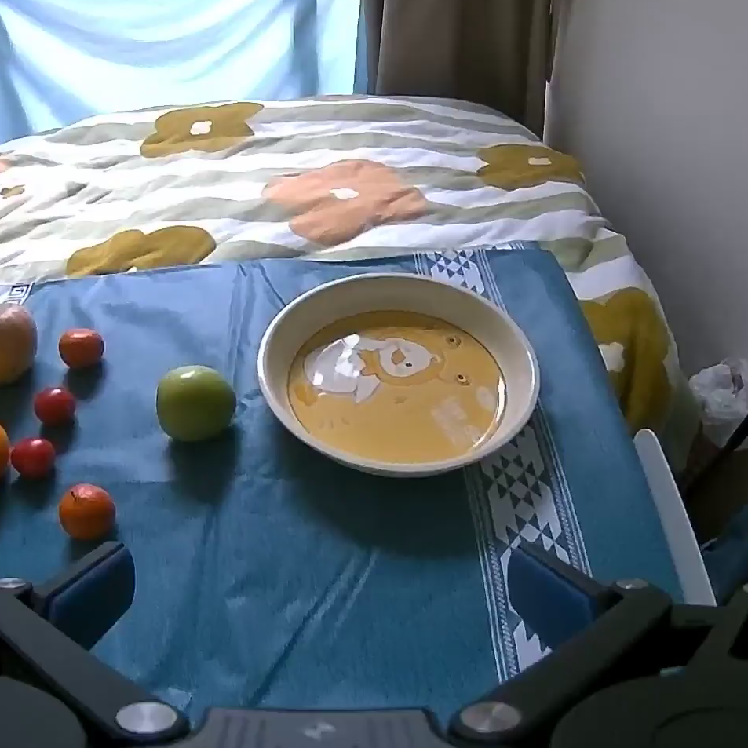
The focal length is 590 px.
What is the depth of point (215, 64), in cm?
148.0
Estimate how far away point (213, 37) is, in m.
1.419
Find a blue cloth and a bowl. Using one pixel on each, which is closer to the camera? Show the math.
Blue cloth: pixel (293, 580), depth ~ 33.3 cm
Bowl: pixel (363, 293), depth ~ 47.3 cm
Depths: 33.3 < 47.3
Closer to the camera: blue cloth
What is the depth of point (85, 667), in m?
0.067
